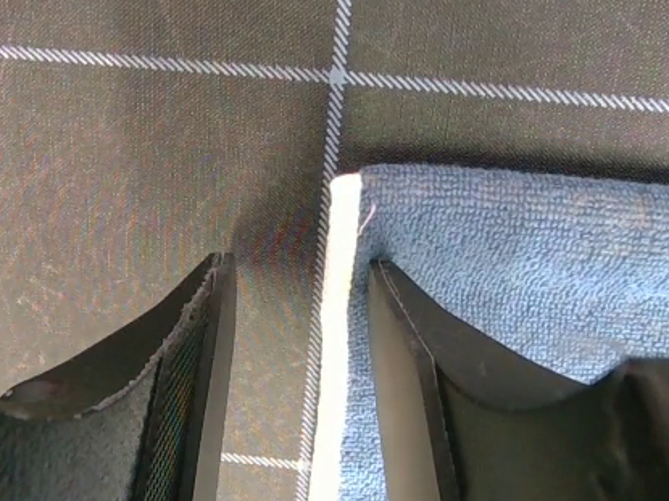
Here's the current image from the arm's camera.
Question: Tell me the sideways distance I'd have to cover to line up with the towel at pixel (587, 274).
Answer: right 7 cm

